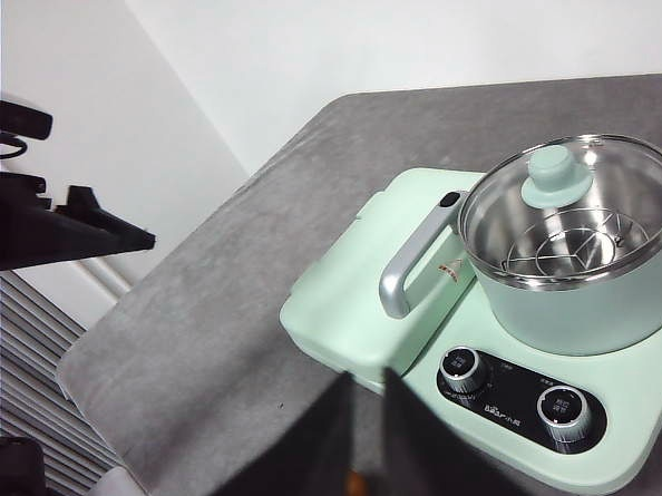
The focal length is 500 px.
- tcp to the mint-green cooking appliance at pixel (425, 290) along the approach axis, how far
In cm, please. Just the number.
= 30.8
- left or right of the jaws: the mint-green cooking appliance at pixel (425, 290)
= right
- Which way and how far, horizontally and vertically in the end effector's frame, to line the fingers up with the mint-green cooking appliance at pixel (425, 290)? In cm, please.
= 5.3 right, then 11.1 down
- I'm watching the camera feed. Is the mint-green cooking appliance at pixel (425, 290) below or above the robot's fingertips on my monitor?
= above
